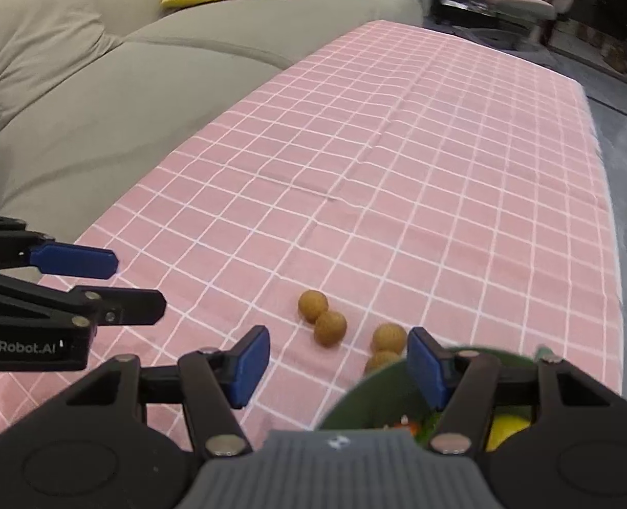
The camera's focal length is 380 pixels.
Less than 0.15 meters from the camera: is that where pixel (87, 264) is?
no
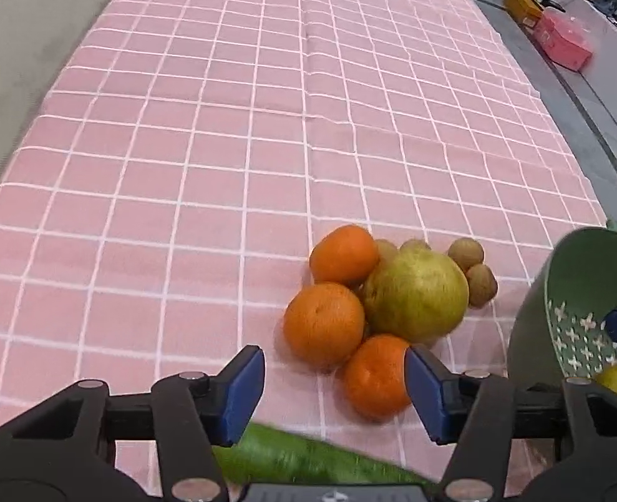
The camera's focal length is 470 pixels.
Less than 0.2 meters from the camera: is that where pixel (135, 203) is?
no
